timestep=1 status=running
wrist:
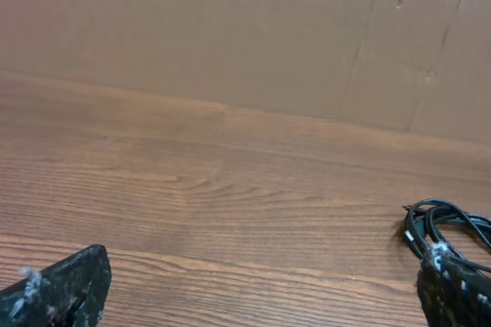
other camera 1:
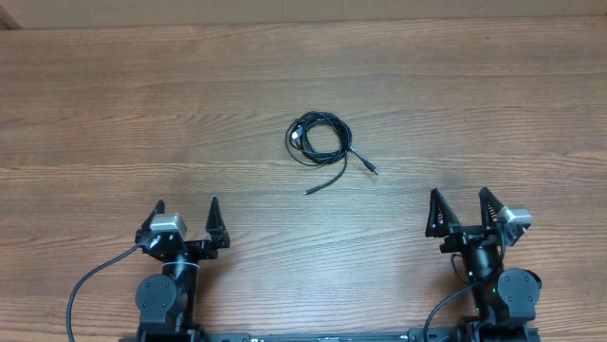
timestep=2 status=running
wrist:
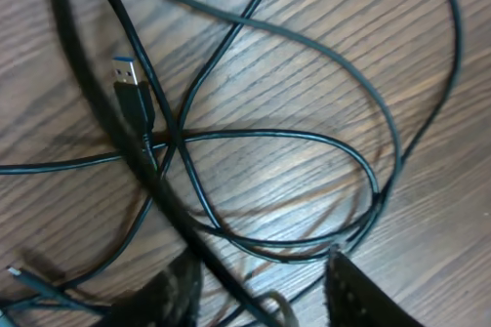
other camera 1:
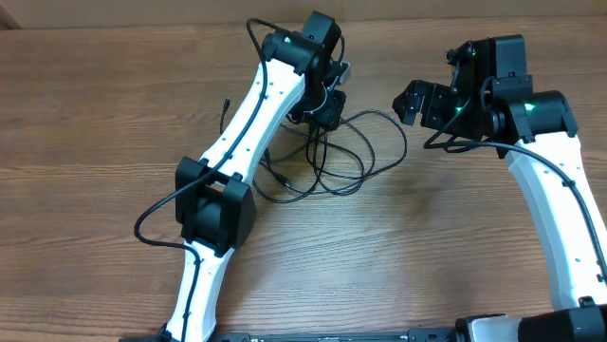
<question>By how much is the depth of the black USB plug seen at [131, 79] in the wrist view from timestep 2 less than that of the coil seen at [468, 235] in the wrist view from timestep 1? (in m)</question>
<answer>0.222 m</answer>
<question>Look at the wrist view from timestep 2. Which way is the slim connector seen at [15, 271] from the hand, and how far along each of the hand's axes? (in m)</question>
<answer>Left: 0.158 m, down: 0.081 m, forward: 0.073 m</answer>
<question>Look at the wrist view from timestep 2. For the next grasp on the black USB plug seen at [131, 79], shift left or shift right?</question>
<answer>Left</answer>
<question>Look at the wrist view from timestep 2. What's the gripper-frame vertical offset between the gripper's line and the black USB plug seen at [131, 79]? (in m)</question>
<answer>Up: 0.035 m</answer>
